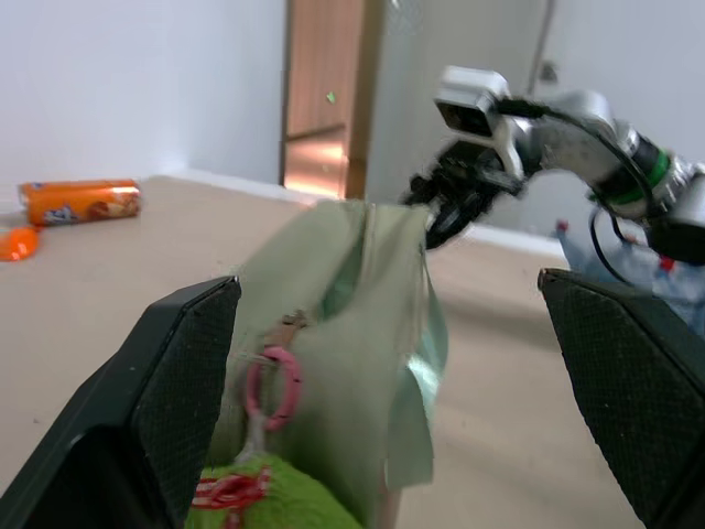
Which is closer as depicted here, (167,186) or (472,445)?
(472,445)

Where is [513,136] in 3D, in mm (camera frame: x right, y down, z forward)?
(125, -103, 344)

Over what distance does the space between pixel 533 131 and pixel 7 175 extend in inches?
27.09

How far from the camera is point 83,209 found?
23.24 inches

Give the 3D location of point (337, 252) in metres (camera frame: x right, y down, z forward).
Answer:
(-0.010, -0.007, 0.233)

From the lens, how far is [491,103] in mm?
308

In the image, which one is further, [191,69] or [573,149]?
[191,69]

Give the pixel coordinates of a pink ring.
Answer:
(273, 386)

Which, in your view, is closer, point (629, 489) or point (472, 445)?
point (629, 489)

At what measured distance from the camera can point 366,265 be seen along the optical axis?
0.23 metres

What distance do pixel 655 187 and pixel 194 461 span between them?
0.43 meters

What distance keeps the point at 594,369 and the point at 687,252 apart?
40.3 centimetres

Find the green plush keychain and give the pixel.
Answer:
(264,503)

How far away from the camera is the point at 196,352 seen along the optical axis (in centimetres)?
7.6

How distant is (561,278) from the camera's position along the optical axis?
0.09 meters

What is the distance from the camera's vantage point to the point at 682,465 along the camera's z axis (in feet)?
0.20

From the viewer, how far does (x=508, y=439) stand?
315 millimetres

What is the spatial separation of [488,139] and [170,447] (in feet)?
1.08

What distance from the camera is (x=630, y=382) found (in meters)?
0.07
